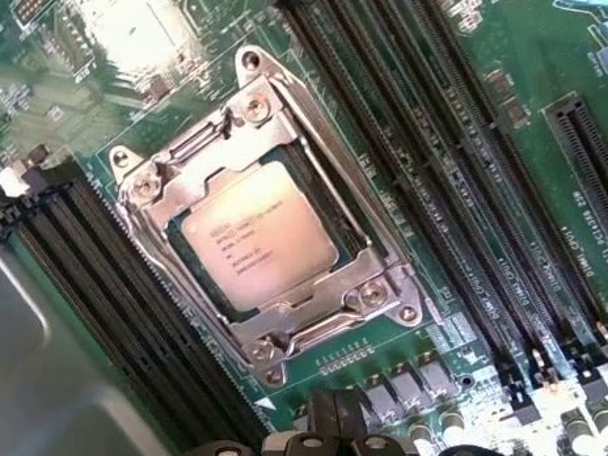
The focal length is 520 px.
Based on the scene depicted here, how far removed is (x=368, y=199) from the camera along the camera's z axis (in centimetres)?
16.2

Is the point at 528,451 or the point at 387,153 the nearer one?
the point at 387,153

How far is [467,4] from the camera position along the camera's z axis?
146 millimetres

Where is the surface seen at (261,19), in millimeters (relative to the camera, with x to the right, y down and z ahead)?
(-13, -62, 157)

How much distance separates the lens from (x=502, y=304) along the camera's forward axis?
0.163 m

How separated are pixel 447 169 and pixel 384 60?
0.119 feet

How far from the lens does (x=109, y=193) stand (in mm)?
184

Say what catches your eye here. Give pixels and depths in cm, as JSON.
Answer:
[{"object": "green motherboard", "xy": [492, 21], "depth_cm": 14.6}, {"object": "cpu", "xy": [252, 231], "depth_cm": 16.8}]

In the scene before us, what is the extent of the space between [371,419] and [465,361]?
4.1 centimetres

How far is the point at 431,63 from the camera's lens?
0.488 ft

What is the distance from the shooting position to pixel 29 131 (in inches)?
7.18

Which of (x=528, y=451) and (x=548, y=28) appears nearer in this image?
(x=548, y=28)

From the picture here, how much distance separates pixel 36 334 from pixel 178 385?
0.188 feet

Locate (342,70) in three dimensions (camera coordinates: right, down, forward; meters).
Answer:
(0.011, -0.046, 0.154)

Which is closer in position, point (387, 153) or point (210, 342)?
point (387, 153)

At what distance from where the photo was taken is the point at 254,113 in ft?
0.524

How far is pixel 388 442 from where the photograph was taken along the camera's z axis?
0.112 meters

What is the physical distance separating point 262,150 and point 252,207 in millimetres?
19
